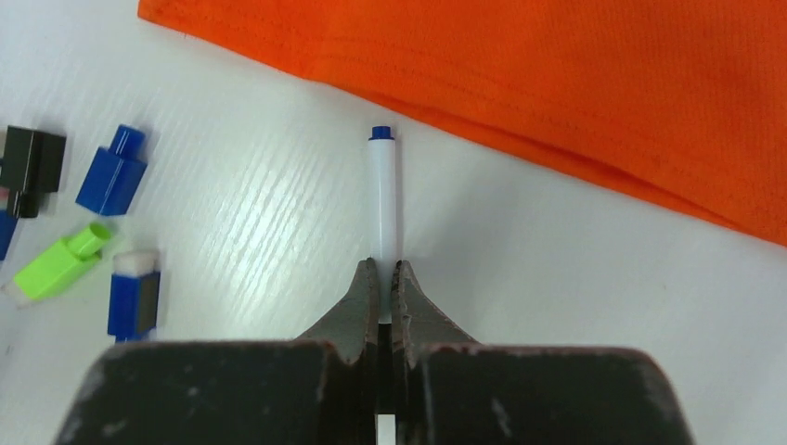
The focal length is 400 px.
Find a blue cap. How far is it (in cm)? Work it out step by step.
Location: (116, 171)
Edge pixels: (98, 214), (135, 129)
Size in pixels = √((135 − 98)² + (214 − 129)²) = 93 px
Physical size ≈ 3.4 cm
Depth = focal length × physical size / size in pixels = 400 × 3.4 / 93 = 14.6 cm
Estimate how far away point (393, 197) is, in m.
0.147
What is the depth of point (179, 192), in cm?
15.4
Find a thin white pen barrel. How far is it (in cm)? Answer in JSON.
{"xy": [380, 146], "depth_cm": 14.4}
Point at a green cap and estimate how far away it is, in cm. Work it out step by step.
Location: (61, 264)
Edge pixels: (25, 294), (106, 228)
Size in pixels = √((106 − 25)² + (294 − 228)²) = 104 px
Physical size ≈ 3.7 cm
Depth = focal length × physical size / size in pixels = 400 × 3.7 / 104 = 14.2 cm
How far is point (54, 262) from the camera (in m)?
0.146
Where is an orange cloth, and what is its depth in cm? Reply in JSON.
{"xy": [624, 90], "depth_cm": 13.7}
